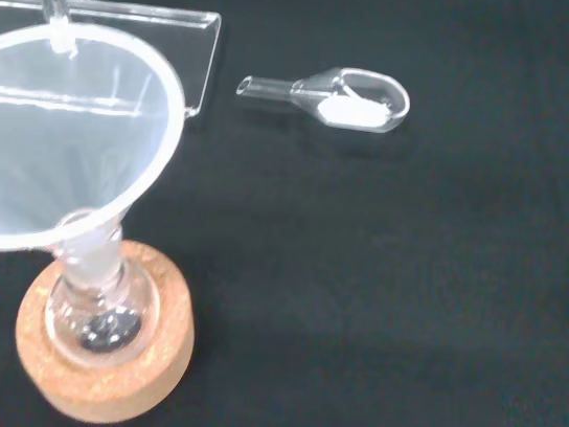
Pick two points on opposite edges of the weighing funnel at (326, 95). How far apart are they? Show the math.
Physical size ≈ 10.8 cm
Endpoints: (241, 83), (409, 107)
Apparent size = √((409 - 241)² + (107 - 83)²) = 170 px
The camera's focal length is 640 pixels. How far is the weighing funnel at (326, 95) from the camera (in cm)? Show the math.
Distance from the camera = focal length · physical size / apparent size = 640 · 10.8 / 170 = 40.7 cm
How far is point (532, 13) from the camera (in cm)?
47.2
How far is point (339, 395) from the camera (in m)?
0.303
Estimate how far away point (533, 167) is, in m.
0.386
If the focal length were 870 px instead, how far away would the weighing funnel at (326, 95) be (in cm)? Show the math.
Distance from the camera = focal length · physical size / apparent size = 870 · 10.8 / 170 = 55.3 cm
